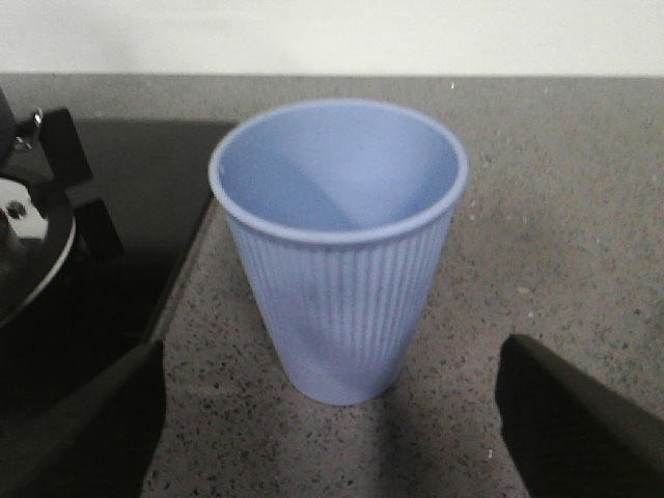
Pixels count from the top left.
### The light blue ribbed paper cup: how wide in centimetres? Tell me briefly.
The light blue ribbed paper cup: about 7.5cm.

